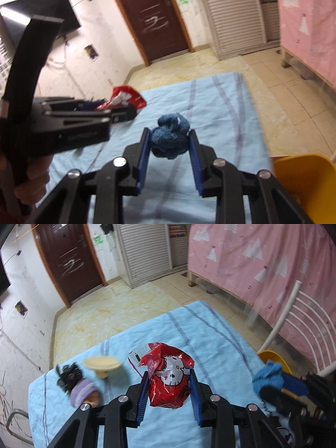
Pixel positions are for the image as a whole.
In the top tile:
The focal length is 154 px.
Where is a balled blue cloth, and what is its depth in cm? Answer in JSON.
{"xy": [170, 137], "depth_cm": 10.8}
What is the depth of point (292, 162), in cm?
21.6
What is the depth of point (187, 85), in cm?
33.5
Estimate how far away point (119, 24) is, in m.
2.289
